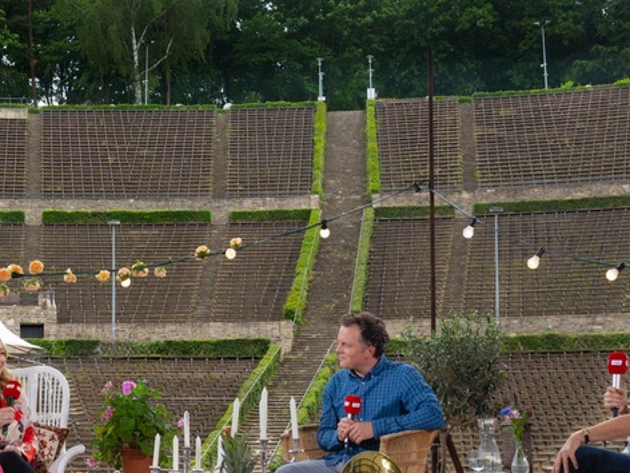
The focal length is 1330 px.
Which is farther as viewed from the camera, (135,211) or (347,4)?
(347,4)

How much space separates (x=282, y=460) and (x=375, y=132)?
1167 inches

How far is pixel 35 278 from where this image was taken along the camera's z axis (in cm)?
3298

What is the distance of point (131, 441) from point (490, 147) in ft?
96.6

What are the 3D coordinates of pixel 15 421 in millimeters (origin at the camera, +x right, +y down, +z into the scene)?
(-1667, 1029, 7237)

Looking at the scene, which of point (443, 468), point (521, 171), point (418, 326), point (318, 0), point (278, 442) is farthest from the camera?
point (318, 0)

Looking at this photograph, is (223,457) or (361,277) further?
(361,277)

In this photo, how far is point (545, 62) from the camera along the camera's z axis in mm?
47289

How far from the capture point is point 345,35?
52.5 m

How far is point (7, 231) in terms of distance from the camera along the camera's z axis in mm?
35447

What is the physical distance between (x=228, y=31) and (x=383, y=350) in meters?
45.3

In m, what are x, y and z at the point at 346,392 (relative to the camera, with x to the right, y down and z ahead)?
(0.19, 0.94, 8.09)

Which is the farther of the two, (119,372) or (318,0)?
(318,0)

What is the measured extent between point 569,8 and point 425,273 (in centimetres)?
2054

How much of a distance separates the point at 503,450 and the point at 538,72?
36333mm

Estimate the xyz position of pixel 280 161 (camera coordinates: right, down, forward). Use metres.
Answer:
(-1.00, -2.17, 38.58)

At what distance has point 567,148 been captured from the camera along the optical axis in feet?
124

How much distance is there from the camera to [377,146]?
3913 centimetres

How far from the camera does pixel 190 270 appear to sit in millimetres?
34588

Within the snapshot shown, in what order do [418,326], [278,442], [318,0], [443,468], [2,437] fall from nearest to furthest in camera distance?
1. [2,437]
2. [278,442]
3. [443,468]
4. [418,326]
5. [318,0]

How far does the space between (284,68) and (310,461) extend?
44.5 meters

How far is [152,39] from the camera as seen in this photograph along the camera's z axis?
4805cm

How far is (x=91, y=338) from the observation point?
32.0 metres
